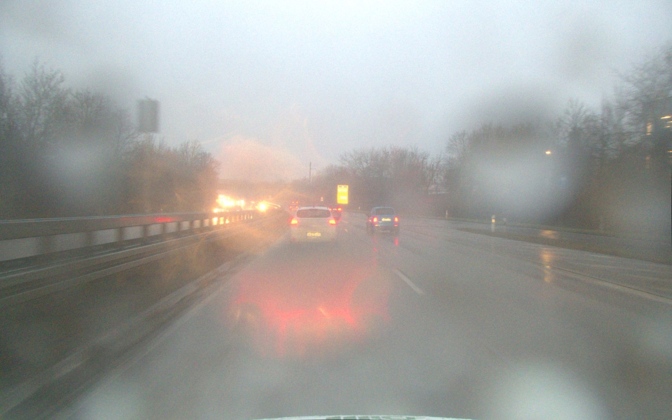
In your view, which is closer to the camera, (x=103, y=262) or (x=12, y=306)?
(x=12, y=306)

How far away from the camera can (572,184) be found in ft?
82.6

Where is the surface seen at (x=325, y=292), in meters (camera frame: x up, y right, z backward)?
(-2.72, -0.53, -18.83)

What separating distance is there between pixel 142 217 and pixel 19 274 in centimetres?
401

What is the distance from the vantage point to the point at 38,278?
239 inches

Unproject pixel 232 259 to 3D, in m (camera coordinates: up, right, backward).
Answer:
(-1.37, -2.96, -15.42)

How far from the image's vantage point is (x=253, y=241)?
23.0m

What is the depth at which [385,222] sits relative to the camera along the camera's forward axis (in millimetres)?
30750

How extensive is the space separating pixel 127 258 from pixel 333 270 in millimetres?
10480

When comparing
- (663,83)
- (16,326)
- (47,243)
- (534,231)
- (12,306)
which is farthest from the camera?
(663,83)

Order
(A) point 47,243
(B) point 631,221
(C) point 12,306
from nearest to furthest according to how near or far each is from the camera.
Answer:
1. (C) point 12,306
2. (A) point 47,243
3. (B) point 631,221

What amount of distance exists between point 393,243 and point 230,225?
11.5 metres

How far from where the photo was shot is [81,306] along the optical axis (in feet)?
26.8

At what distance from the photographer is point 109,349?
6.02 meters

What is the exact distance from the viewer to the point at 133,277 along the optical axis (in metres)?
10.7

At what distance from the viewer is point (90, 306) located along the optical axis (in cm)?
809

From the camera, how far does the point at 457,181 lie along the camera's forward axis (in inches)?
2908

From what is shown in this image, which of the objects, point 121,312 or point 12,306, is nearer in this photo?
point 12,306

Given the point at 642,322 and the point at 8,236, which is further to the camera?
the point at 642,322

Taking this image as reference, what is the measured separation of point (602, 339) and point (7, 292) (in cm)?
647

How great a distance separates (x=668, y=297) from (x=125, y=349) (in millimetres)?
8598

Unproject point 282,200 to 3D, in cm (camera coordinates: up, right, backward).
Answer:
(21, -197, -1903)

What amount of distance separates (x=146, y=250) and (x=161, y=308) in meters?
1.77
